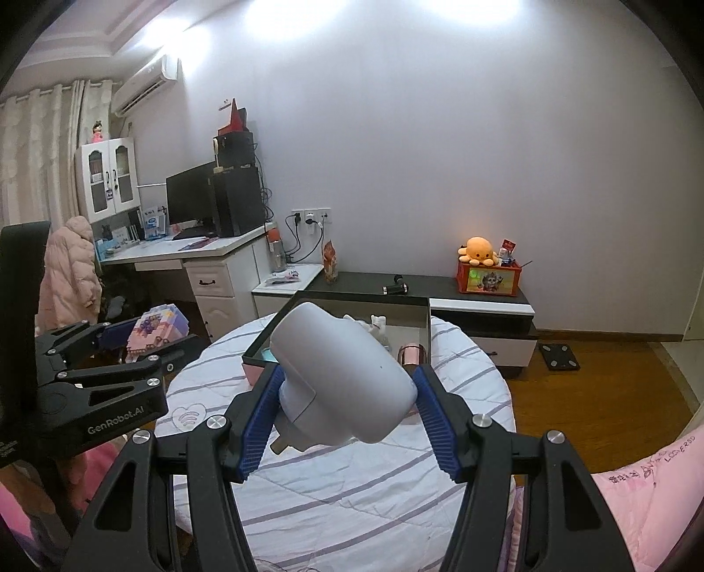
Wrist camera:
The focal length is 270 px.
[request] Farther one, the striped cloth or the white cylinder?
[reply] striped cloth
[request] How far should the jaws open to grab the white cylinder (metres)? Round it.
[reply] 0.04
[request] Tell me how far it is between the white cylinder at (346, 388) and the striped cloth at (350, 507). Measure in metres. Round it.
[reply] 0.24
